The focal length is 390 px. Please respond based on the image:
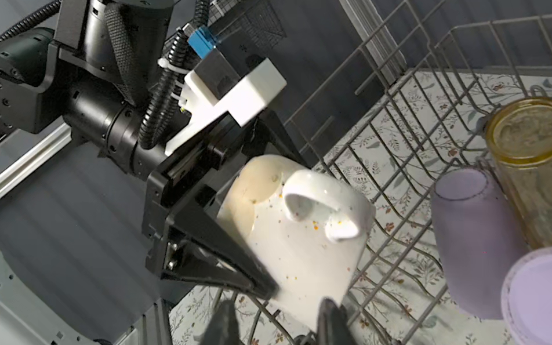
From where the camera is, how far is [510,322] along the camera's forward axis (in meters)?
0.236

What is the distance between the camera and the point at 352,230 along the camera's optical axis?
9.31 inches

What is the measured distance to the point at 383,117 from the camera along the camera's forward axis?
809mm

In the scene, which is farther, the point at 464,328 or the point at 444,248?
the point at 464,328

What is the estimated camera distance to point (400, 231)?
0.576 meters

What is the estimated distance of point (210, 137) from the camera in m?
0.283

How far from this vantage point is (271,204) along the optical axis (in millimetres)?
256

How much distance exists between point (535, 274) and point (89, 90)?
1.047 ft

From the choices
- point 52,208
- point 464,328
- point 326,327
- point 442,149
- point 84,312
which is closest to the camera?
point 326,327

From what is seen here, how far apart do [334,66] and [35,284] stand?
0.747 metres

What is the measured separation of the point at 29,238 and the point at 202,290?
13.26 inches

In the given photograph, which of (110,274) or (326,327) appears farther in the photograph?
(110,274)

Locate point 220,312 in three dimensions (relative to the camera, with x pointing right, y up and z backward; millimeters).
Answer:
(-12, -28, -93)

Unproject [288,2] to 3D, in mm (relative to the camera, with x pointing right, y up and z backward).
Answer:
(27, 361, -829)

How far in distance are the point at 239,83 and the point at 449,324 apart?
357mm

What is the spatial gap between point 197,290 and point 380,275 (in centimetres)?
39.4

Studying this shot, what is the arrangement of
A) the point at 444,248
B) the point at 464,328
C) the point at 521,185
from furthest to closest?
the point at 464,328, the point at 444,248, the point at 521,185

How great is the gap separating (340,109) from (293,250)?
727 millimetres

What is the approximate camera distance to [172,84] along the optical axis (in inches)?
9.95

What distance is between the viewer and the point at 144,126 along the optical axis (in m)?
0.273

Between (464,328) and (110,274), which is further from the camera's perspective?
(110,274)

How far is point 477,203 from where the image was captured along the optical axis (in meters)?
0.328

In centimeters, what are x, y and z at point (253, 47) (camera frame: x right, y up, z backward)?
(-1.4, 7.3, -23.2)
